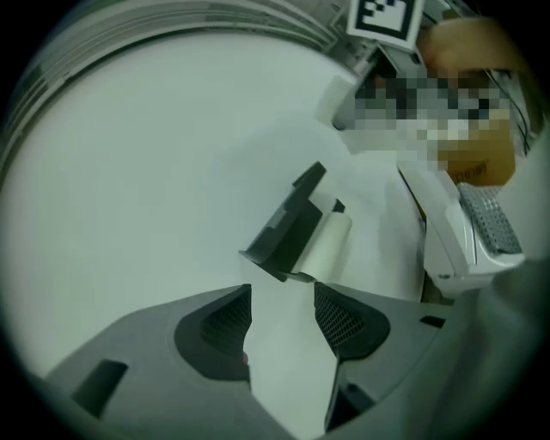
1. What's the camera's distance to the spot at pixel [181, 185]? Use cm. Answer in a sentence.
The z-distance from the camera to the spot at pixel [181, 185] is 17.5cm.
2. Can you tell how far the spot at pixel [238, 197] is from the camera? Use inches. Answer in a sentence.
The spot at pixel [238, 197] sits 8.2in from the camera.
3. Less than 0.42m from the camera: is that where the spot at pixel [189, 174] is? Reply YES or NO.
YES
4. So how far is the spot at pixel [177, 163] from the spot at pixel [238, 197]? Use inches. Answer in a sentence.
Taking depth into account, the spot at pixel [177, 163] and the spot at pixel [238, 197] are 4.8in apart.
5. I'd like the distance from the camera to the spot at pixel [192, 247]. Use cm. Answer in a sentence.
Along the camera's viewing axis, the spot at pixel [192, 247] is 16.8cm out.
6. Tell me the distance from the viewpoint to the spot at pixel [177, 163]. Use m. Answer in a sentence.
Relative to the camera, the spot at pixel [177, 163] sits at a depth of 0.175m.
